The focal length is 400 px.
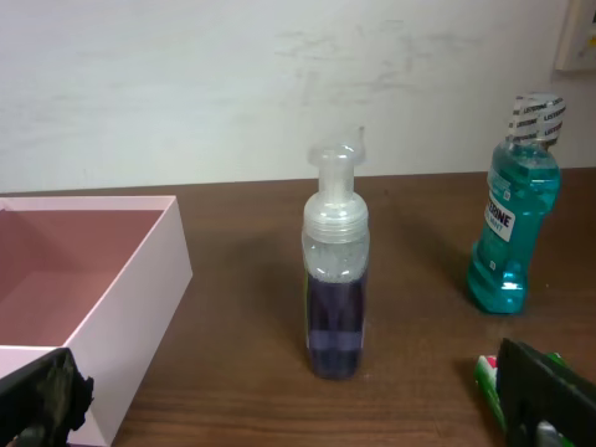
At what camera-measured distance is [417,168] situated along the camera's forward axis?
2.046ft

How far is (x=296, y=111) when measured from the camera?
0.58m

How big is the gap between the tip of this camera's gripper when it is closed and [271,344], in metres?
0.24

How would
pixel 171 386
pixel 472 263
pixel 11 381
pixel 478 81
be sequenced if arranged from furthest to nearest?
pixel 478 81 > pixel 472 263 > pixel 171 386 > pixel 11 381

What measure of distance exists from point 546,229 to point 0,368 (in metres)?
0.52

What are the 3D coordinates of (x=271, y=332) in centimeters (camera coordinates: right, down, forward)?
(-2.3, 9.3, 34.3)

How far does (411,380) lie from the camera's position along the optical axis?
296 mm

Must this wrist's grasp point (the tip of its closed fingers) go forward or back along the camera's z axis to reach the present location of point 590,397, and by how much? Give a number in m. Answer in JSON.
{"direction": "back", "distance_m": 0.024}

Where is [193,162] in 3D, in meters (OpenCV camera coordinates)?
(-0.164, -0.096, 0.620)

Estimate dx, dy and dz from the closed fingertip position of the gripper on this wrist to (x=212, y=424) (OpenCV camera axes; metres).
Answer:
(-0.051, 0.101, 0.174)

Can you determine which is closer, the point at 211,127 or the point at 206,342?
the point at 206,342

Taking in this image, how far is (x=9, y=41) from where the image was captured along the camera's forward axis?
52.7 centimetres

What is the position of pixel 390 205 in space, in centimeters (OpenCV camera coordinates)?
(12.0, -2.4, 53.7)

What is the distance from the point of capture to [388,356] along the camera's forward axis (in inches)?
12.46

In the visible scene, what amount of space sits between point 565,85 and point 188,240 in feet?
1.76

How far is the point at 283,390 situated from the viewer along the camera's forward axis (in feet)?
0.96

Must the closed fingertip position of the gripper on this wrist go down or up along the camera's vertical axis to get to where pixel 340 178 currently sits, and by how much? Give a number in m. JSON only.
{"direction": "up", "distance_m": 0.062}

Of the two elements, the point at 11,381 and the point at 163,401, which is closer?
the point at 11,381

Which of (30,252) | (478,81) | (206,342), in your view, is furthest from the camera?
(478,81)

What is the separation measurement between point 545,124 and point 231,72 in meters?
0.40

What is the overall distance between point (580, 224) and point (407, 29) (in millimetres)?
312

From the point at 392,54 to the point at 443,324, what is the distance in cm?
36.5

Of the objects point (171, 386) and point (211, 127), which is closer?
point (171, 386)

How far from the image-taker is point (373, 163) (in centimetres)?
61.9

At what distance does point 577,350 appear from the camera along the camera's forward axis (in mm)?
318

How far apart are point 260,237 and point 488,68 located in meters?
0.38

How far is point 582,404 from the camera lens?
2.74 inches
